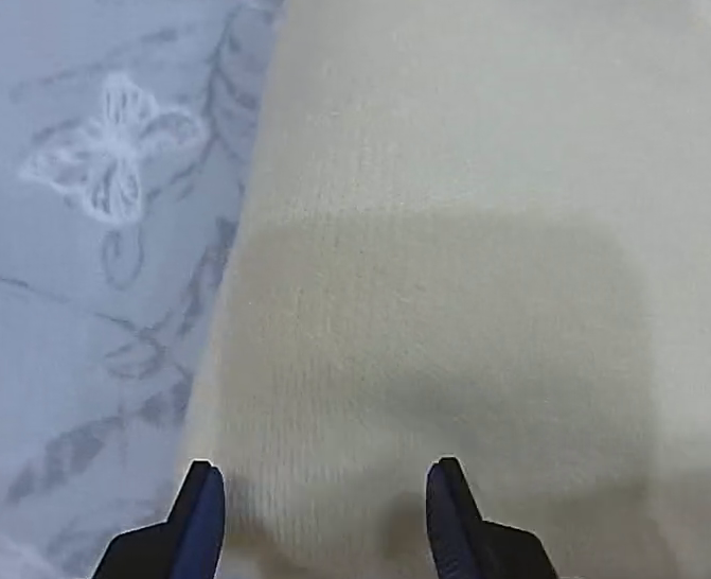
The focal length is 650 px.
In this image, is the point at (x=354, y=577) over 100 millimeters away from the camera? Answer yes or no.
Answer:
yes
Compare the point at (x=670, y=449) with the point at (x=116, y=200): which one is closer to the camera? Reply in plain English.
Answer:
the point at (x=670, y=449)
Identify the one closer to the camera: the point at (x=422, y=179) or the point at (x=384, y=565). Reply in plain English.
Answer:
That would be the point at (x=384, y=565).
Report the depth value at the point at (x=579, y=318). No need to be exact. Reply in plain English.
Answer:
Roughly 149 millimeters.
Estimate the camera's range to the point at (x=477, y=183). No need to be exact. Reply in plain English.
Answer:
It's 161 millimeters away.
What's the 3D distance the point at (x=116, y=200) to the point at (x=354, y=577)? No need to be exact. Reply in plain English.
Answer:
Looks like 154 millimeters.
Measure the straight-line distance from the point at (x=384, y=565) to the point at (x=579, y=318). No need to be exact. Reply in plain English.
Answer:
That's roughly 73 millimeters.
